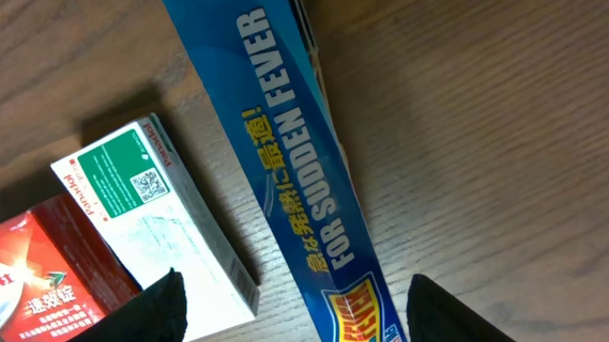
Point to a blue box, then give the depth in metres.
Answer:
(300,168), 0.074 metres

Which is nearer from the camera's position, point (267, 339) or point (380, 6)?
point (380, 6)

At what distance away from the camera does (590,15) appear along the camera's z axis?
0.159 m

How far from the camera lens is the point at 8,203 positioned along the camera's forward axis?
7.69 inches

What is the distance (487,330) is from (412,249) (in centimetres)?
13.9

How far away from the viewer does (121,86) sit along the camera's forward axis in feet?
0.566

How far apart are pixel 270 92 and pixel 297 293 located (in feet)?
0.556

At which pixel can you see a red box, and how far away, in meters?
[21,299], 0.177 meters

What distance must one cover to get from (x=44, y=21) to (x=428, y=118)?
0.632 feet

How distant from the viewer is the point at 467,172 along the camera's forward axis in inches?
7.26

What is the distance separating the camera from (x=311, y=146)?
0.074 m

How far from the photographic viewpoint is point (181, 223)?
0.166m

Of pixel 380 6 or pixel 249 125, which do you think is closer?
pixel 249 125

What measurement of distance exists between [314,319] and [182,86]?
132 mm

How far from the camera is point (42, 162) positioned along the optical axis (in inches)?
7.35

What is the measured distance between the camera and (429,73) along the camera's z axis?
0.168m

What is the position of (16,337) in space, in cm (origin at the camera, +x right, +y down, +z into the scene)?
(-16.1, 9.3, 18.8)

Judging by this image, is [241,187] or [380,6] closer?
[380,6]

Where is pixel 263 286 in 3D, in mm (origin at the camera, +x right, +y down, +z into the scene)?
(-25, 71, 211)

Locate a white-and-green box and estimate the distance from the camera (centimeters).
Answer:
(150, 226), 16.7 centimeters
